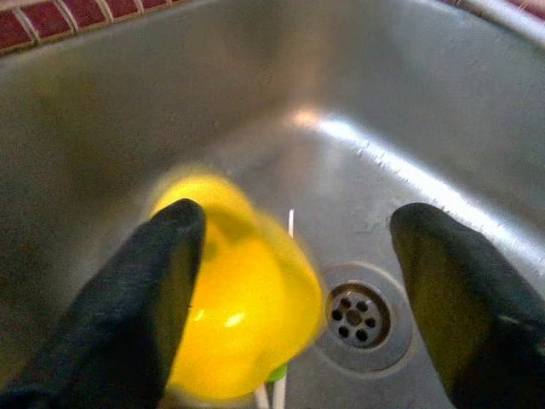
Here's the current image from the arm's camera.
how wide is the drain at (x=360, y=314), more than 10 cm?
no
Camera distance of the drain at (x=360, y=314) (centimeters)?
26 cm
